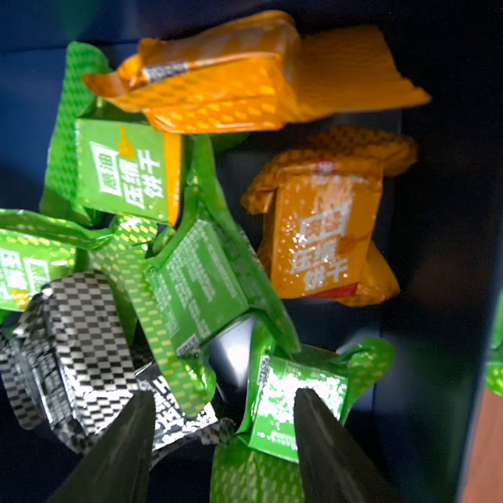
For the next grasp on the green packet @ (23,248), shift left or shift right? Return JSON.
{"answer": "left"}
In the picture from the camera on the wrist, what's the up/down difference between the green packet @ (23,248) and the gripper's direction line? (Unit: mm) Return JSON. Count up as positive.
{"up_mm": 38}
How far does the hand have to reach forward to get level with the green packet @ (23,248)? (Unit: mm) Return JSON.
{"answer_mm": 36}
